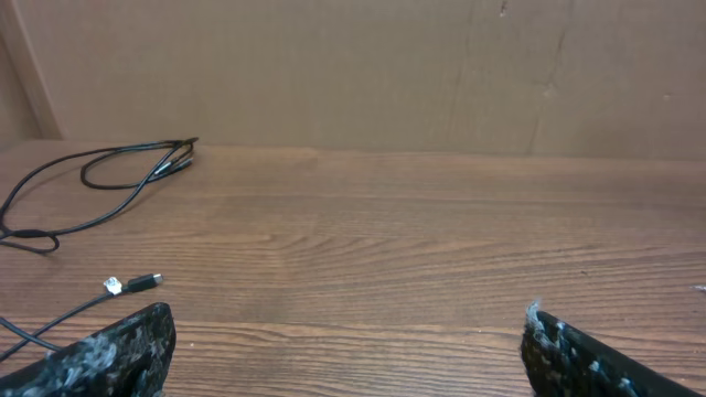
Point 297,288 — depth? Answer in cm. Number only. -> 33.4
Point 292,378 — depth? Answer in cm. Number only. -> 25.6
Point 451,254 — depth? Answer in cm. Number only. -> 38.4
Point 206,56 — depth? Answer in cm. Number only. -> 55.5
